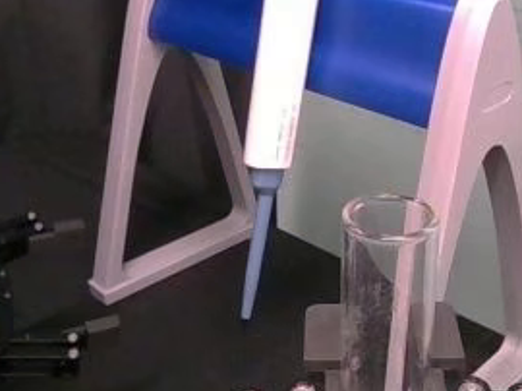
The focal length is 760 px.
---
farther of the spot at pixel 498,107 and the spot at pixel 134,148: spot at pixel 134,148
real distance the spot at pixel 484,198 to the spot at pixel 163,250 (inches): 16.4
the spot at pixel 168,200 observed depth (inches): 30.5
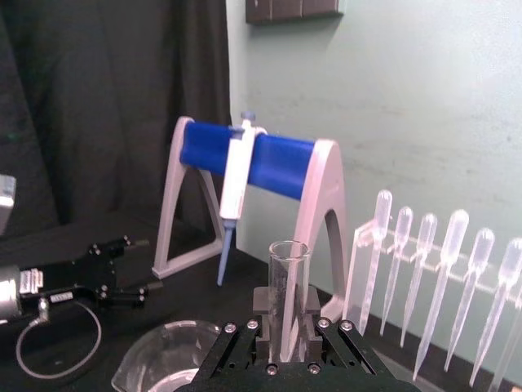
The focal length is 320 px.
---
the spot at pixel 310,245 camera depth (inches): 14.4
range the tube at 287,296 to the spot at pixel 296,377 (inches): 1.7
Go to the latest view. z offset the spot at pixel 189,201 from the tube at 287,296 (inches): 33.8
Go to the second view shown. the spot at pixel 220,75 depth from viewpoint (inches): 34.9
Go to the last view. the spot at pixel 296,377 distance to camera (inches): 3.8
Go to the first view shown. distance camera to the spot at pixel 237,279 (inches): 25.7
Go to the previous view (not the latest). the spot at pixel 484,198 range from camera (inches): 35.3
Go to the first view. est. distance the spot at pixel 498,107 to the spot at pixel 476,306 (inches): 24.9
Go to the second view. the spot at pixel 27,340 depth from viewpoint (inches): 17.2
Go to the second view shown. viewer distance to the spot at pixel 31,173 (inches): 27.0
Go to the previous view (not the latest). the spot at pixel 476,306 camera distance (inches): 38.1
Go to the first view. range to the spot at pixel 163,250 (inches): 26.5
